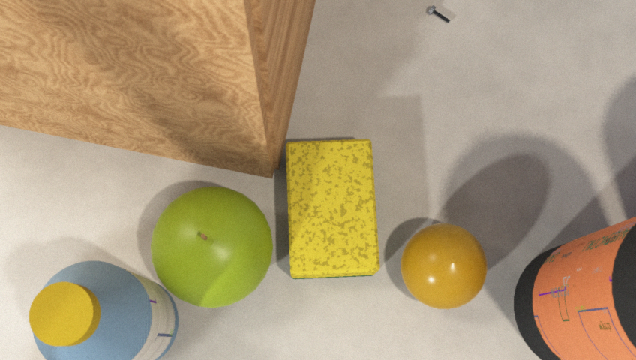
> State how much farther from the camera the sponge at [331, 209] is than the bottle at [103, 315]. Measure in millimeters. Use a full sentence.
The sponge at [331, 209] is farther from the camera than the bottle at [103, 315] by 114 millimeters.
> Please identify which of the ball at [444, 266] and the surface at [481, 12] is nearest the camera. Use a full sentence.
Between the ball at [444, 266] and the surface at [481, 12], the one that comes first in depth is the ball at [444, 266].
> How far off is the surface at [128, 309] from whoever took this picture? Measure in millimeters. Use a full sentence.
Seen from the camera, the surface at [128, 309] lies at a depth of 361 millimeters.
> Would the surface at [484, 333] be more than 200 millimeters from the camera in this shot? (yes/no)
Yes
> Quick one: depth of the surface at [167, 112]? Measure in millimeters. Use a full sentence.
The surface at [167, 112] is at a depth of 387 millimeters.
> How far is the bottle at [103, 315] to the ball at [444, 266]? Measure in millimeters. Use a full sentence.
distance from the bottle at [103, 315] to the ball at [444, 266] is roughly 204 millimeters
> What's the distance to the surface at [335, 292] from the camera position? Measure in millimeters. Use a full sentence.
From the viewpoint of this photo, the surface at [335, 292] is 479 millimeters away.
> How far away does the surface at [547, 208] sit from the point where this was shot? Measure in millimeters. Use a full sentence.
The surface at [547, 208] sits 497 millimeters from the camera.
